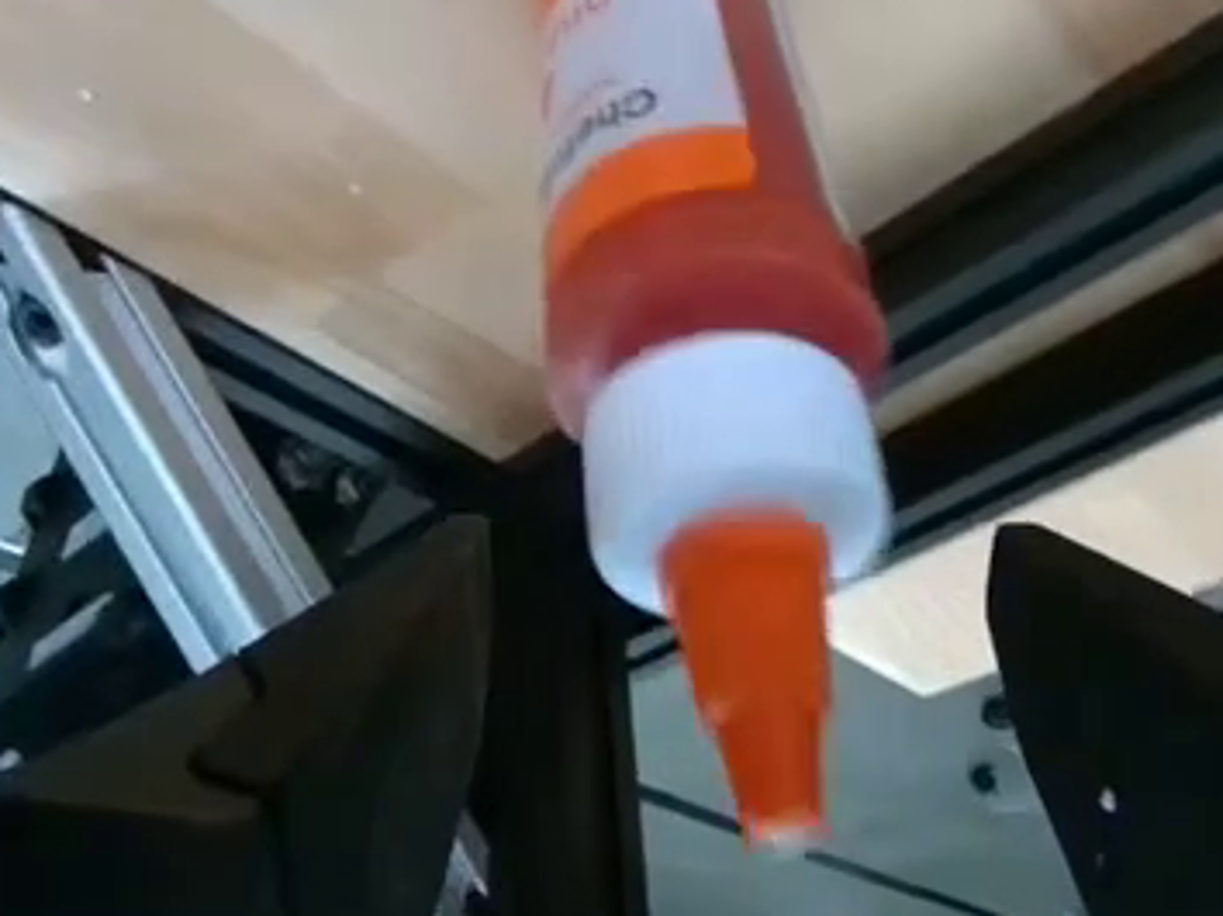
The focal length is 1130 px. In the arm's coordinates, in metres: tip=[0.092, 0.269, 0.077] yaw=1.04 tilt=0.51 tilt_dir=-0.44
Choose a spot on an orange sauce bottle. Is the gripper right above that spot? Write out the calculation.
Orange sauce bottle: at (658, 129)
Spot straight below the gripper: (679, 6)
Error right in the image ≈ -0.006 m
Error up in the image ≈ 0.022 m (measured parallel to the ground, though from here the point appears below the landing spot)
Image right, in the arm's axes = (cos(yaw), sin(yaw)) = (cos(1.04), sin(1.04)) = (0.506, 0.862)
Image up, in the arm's axes = (-sin(yaw), cos(yaw)) = (-0.862, 0.506)
Move = error right × image right + error up × image up = -0.006 × (0.506, 0.862) + 0.022 × (-0.862, 0.506) = (-0.022, 0.006) m
Goal = tip + move = (0.092, 0.269) + (-0.022, 0.006) = (0.070, 0.275) m
Length of the move = √((-0.022)² + 0.006²) = 0.023 m
Lined up (within 0.02 m)? 0.023 ≥ 0.02, so no
